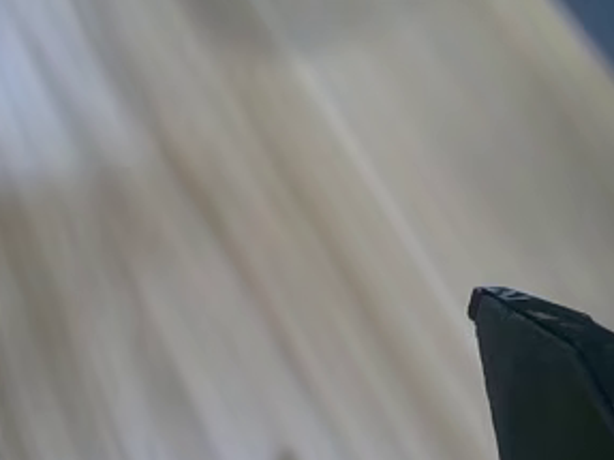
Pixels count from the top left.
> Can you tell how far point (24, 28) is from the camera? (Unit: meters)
Its depth is about 0.266 meters.
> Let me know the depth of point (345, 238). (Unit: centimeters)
Estimated at 25.6 centimeters.
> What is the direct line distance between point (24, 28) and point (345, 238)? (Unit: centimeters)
Looks like 12.2 centimeters.
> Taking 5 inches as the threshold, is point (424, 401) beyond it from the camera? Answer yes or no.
Yes
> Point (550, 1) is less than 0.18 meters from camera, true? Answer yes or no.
No
